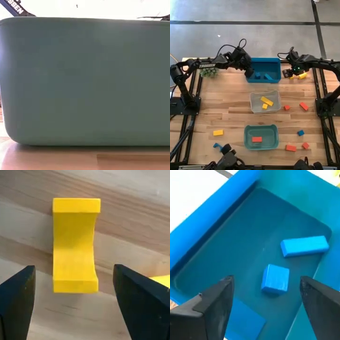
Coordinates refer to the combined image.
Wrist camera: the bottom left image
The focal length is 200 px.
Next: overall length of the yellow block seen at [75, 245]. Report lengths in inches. 2.4 inches
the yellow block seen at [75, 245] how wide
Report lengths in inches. 1.2 inches
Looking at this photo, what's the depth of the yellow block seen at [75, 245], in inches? 5.7 inches
